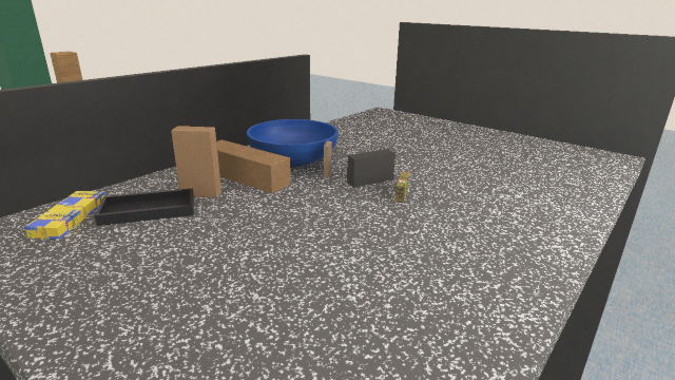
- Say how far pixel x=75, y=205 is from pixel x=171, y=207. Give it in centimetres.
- 11.8cm
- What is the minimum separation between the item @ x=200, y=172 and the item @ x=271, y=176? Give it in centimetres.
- 3.8cm
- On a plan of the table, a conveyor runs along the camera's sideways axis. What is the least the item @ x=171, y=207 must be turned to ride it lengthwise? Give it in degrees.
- 16°
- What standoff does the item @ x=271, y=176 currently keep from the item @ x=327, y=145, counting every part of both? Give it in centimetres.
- 5.7cm
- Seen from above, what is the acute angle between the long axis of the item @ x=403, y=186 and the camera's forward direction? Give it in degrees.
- 15°
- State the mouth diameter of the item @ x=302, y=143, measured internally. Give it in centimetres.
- 14.2cm
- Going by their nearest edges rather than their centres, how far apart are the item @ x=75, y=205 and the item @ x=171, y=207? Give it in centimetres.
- 0.6cm
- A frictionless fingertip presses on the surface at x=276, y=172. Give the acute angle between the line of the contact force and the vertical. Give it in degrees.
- 90°
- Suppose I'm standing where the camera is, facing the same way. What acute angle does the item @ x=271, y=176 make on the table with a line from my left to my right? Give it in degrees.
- 34°
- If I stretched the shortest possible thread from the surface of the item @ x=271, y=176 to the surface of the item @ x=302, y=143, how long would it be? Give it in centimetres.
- 0.9cm
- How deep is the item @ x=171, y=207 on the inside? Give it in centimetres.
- 1.0cm
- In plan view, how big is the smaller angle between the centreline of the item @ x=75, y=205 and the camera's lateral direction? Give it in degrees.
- 88°
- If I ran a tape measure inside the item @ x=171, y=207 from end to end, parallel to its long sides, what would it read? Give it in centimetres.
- 10.3cm
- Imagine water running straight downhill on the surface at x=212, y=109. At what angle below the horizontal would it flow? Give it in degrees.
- 90°
